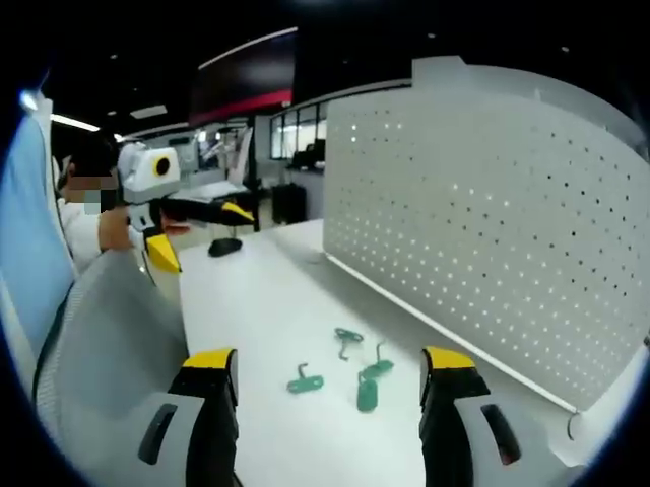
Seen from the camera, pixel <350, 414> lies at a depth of 19.4 cm.
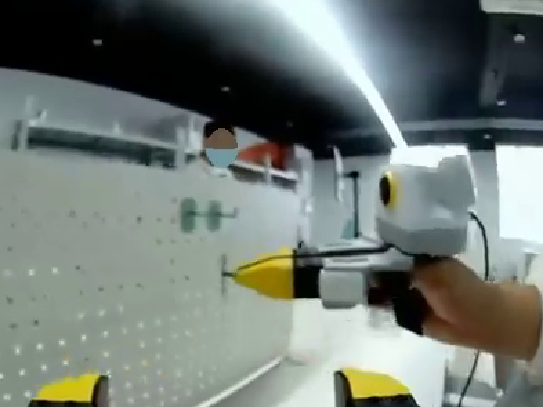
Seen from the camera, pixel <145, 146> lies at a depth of 256.4 cm.
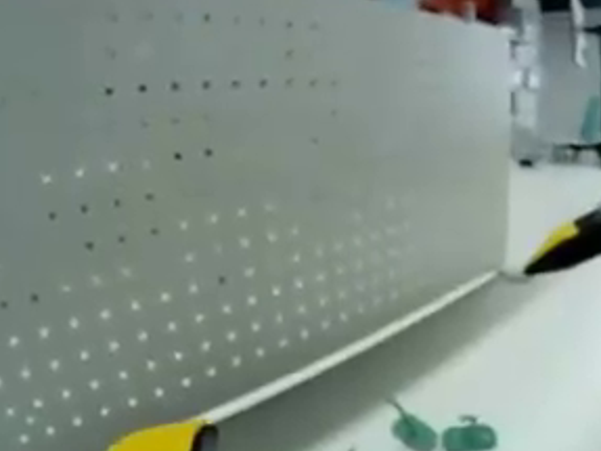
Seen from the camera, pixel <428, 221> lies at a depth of 51.4 cm.
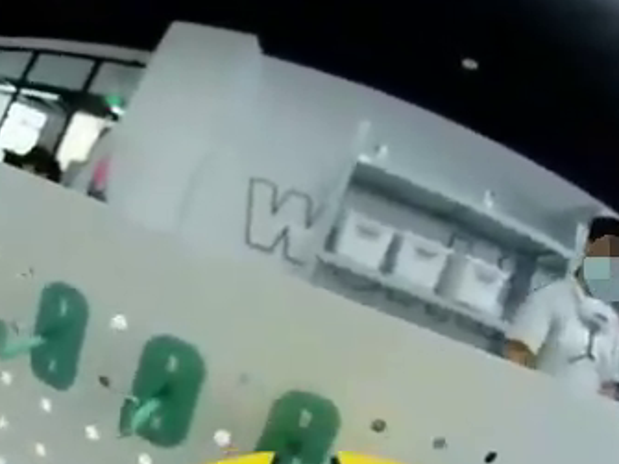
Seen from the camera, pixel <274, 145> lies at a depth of 268.3 cm.
